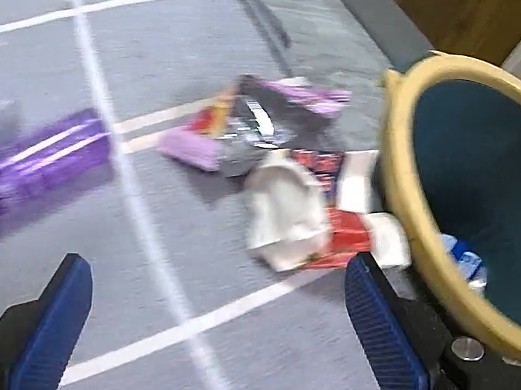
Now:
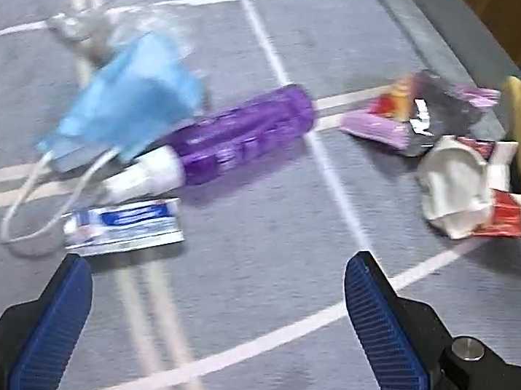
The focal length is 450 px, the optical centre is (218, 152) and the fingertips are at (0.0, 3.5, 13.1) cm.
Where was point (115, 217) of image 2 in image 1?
out of view
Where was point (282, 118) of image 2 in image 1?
[67, 147]
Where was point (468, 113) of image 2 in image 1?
[312, 120]
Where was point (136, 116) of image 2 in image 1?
out of view
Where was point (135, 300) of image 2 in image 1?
out of view
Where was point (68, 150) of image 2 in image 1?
out of view
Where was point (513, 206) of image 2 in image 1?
[359, 230]
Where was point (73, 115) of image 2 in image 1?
out of view
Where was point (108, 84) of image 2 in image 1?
out of view
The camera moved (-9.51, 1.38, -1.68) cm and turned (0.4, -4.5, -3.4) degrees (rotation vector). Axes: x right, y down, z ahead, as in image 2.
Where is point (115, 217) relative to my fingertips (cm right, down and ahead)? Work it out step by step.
In image 1: out of view, so can't triangulate
Estimated depth ≈ 21.5 cm
Right of the camera ≈ -5.1 cm
Down from the camera ≈ 3.2 cm
From the fingertips = (right, down, depth) - fingertips = (-5.1, 3.2, 21.5) - (0.0, 3.5, 13.1) = (-5.1, -0.3, 8.4) cm
Is that point where the fingertips would close? no
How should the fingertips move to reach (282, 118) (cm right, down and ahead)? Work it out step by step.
In image 1: (67, 147)
Lens distortion: small
Without the rotation = (67, 147) rotated by (-0.4, 4.5, 3.4) degrees = (106, 143)
Disparity in x = 106 - 282 = -176 px
Pixels from centre = 106 - 218 = -112 px
Depth = (focal length · move right - pixels from centre · move ahead) / disparity = (450 · (-9.51) - (-112) · (-1.68)) / (-176) = (-4279.5 - 188.16) / (-176) = -4467.66 / (-176) = 25.4 cm
Right of the camera = (x - centre x) · depth / focal length = (282 - 218) · 25.4 / 450 = 3.6 cm
Down from the camera = (y - centre y) · depth / focal length = (118 - 152) · 25.4 / 450 = -1.9 cm
From the fingertips = (right, down, depth) - fingertips = (3.6, -1.9, 25.4) - (0.0, 3.5, 13.1) = (3.6, -5.4, 12.3) cm
Is that point where the fingertips would close? no
